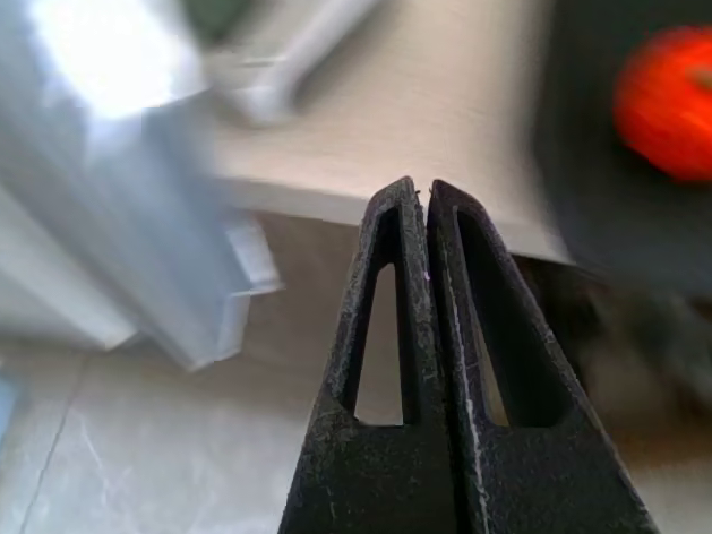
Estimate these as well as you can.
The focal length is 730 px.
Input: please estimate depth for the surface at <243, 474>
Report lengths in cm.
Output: Roughly 116.6 cm from the viewpoint.
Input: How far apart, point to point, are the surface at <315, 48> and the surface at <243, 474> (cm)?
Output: The distance is about 88.7 cm.
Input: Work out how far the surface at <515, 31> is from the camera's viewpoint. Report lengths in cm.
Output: Maybe 46.8 cm.
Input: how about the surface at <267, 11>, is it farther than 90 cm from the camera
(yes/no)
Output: No
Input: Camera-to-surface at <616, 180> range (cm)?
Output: Approximately 41.8 cm.
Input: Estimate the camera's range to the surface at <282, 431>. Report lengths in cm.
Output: It's about 118.8 cm away.
